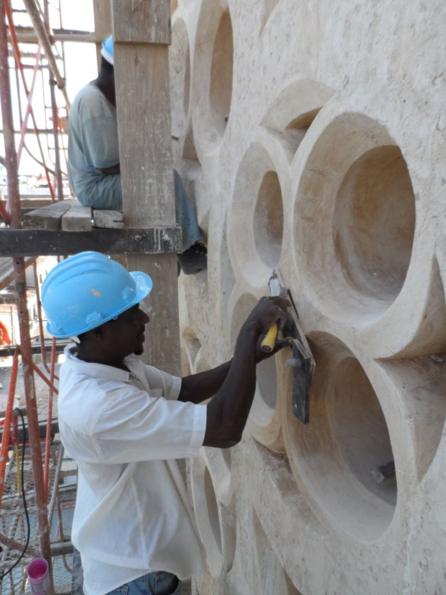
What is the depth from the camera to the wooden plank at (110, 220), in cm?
269.1
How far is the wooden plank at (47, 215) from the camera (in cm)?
256.4
